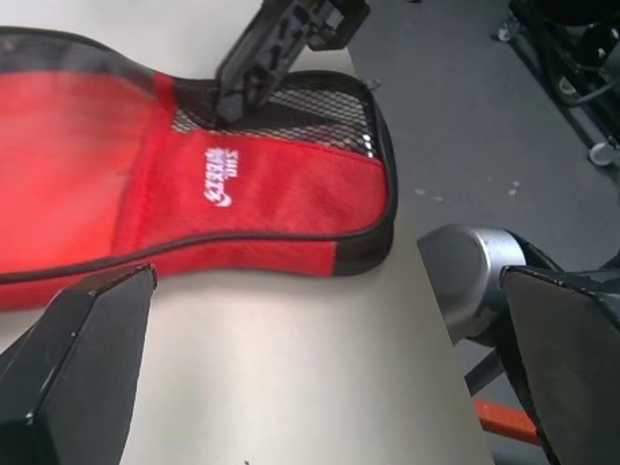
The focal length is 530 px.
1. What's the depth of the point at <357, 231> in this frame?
224 mm
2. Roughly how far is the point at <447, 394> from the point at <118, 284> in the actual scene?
168 mm
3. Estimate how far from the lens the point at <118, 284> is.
84 mm
